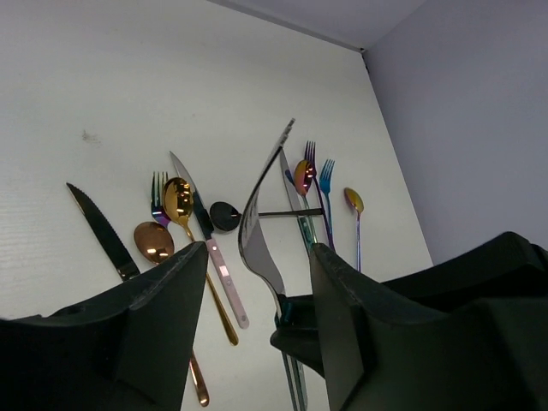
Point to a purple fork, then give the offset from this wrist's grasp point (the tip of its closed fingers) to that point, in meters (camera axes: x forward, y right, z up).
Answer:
(310, 159), offset (0.415, 0.072, 0.102)

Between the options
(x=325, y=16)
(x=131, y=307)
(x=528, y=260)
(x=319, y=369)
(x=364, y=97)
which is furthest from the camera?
(x=364, y=97)

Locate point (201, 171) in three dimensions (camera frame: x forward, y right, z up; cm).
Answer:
(43.6, -9.0, 5.1)

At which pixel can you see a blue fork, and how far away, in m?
(326, 176), 0.573 m

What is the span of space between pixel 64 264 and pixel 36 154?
4.48 inches

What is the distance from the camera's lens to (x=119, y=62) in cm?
41.3

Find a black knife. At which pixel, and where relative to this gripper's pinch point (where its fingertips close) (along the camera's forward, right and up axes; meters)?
(98, 231), offset (0.190, -0.170, -0.005)

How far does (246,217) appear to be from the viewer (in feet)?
0.45

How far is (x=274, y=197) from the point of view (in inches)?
19.51

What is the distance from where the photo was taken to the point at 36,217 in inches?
12.32

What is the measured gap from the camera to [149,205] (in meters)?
0.38

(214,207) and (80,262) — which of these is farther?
(214,207)

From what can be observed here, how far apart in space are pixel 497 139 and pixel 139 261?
0.67m

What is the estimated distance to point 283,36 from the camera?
0.63 meters

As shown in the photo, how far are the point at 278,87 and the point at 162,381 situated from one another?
1.804ft

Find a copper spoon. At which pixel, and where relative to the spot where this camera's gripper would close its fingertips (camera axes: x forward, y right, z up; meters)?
(155, 241), offset (0.212, -0.119, -0.017)

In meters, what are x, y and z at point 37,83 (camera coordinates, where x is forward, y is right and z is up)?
(0.349, -0.247, 0.134)

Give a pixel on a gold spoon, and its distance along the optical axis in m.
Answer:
[177, 199], 0.380 m

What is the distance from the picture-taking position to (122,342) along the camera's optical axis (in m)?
0.07

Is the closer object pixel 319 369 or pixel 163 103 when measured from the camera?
pixel 319 369

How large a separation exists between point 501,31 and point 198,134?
1.965 feet

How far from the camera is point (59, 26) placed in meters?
0.38

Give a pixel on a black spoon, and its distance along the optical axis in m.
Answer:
[223,215], 0.417 m
